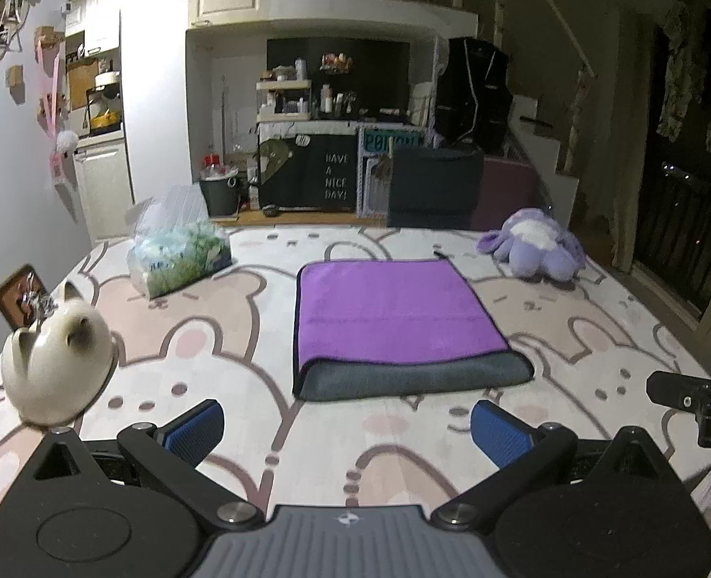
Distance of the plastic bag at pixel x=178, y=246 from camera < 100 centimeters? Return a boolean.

True

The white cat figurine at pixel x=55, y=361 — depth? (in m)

0.307 meters, roughly.

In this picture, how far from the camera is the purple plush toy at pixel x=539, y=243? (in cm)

Approximately 67.5 centimeters.

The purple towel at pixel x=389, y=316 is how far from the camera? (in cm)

Roughly 53.8 centimeters from the viewpoint.

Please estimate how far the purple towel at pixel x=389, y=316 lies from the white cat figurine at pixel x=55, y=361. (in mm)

About 443 millimeters apart.

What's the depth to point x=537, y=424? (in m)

Point x=537, y=424 sits about 0.373 meters away.

